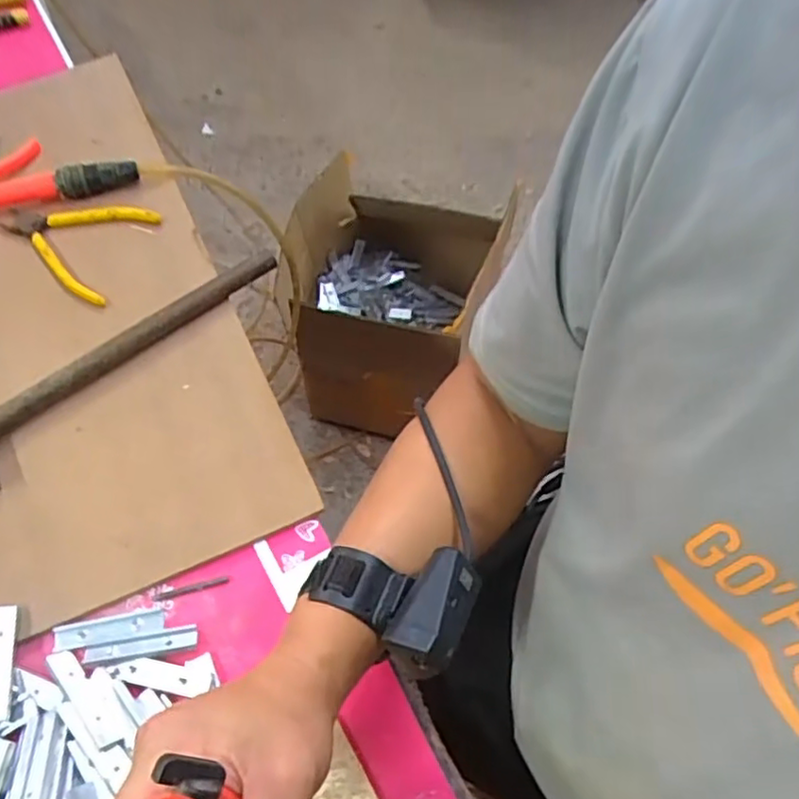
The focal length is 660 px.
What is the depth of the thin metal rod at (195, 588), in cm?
49.9
